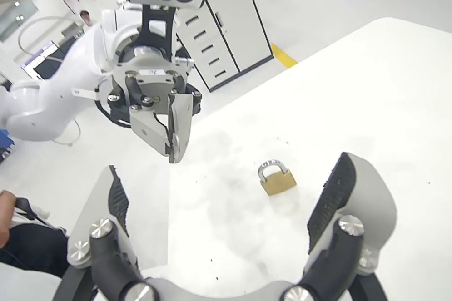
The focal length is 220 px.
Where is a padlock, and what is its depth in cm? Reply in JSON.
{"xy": [276, 180], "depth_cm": 30.6}
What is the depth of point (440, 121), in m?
0.262
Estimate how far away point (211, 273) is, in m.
0.290
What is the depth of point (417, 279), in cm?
18.2
